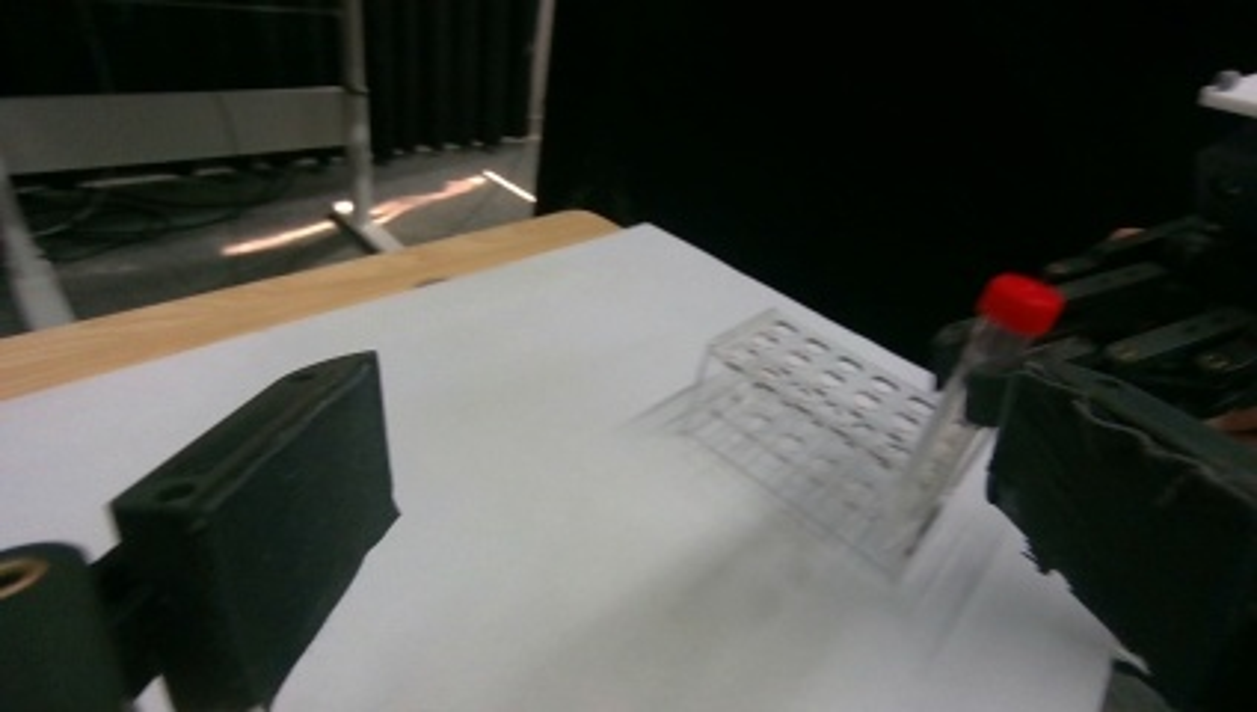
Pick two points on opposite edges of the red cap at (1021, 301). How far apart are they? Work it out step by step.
Real size ~ 1.7 cm
Opposite edges: (1008, 329), (1032, 281)
Apparent size = sqrt((1032 - 1008)**2 + (329 - 281)**2) = 54 px
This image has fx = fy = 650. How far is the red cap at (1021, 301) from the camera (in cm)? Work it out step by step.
Distance = focal length * real size / apparent size = 650 * 1.7 / 54 = 20.5 cm
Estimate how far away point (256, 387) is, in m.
0.39
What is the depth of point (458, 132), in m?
2.46
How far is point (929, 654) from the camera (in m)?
0.32
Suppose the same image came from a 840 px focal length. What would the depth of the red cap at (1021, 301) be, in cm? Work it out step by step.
Distance = focal length * real size / apparent size = 840 * 1.7 / 54 = 26.4 cm
